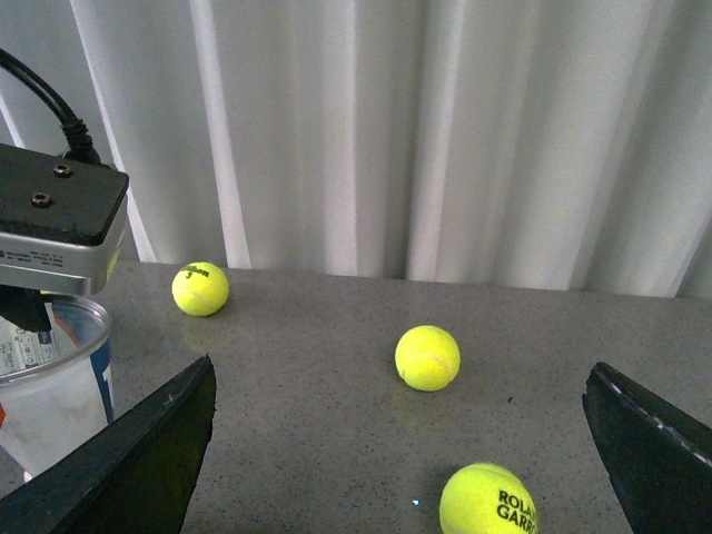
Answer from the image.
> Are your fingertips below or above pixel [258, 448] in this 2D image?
above
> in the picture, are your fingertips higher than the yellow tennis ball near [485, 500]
yes
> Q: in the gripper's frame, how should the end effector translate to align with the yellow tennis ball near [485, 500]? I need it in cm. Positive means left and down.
-7.9, +21.1
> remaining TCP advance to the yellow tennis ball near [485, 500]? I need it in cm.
10.4
